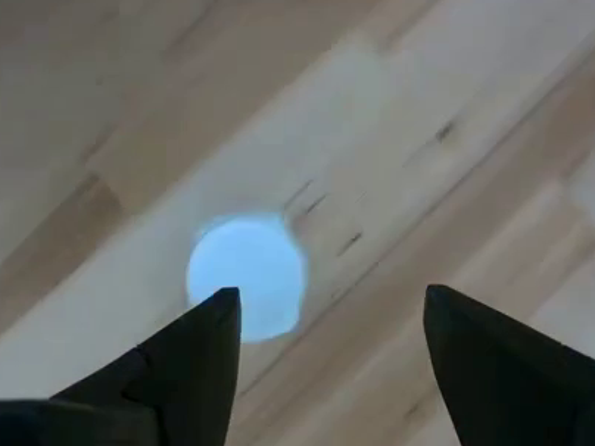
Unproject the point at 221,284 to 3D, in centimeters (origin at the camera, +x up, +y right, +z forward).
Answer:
(-2.0, -2.5, 15.5)

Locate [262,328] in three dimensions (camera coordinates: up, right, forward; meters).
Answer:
(-0.035, -0.011, 0.156)

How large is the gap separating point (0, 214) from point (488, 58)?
26.4 cm

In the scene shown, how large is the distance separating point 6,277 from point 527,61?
0.29 meters

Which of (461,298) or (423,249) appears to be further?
(423,249)

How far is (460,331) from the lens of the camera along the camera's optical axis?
88 millimetres

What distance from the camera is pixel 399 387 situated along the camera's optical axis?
243 millimetres

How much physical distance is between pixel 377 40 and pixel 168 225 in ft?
0.48

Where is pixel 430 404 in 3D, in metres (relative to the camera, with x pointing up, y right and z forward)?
(-0.093, 0.068, 0.244)

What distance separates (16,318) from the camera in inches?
8.88

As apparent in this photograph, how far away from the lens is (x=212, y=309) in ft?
0.30

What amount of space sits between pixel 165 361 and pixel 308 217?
0.18m

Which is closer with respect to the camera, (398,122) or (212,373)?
(212,373)

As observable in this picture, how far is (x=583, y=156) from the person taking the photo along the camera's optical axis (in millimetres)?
261

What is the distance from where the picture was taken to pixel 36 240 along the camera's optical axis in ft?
0.75

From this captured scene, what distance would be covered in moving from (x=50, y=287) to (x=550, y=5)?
0.996 feet

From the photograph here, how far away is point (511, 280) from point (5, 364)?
0.844 ft

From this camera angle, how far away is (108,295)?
231 millimetres

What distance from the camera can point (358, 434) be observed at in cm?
23.9

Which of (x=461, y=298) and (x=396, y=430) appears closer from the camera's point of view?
(x=461, y=298)

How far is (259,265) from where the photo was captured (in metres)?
0.16
